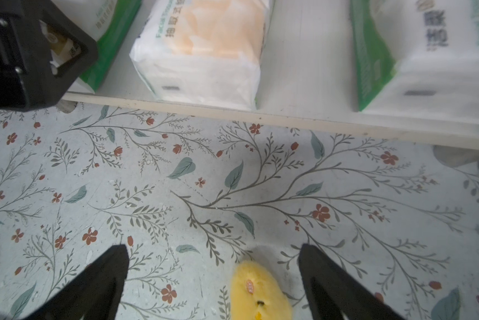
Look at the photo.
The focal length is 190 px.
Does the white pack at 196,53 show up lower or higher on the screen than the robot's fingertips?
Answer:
higher
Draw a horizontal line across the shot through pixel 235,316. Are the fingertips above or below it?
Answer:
above
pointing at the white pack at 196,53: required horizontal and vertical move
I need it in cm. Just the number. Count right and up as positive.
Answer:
[-1.1, 8.7]
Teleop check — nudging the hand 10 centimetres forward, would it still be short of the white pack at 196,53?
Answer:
no
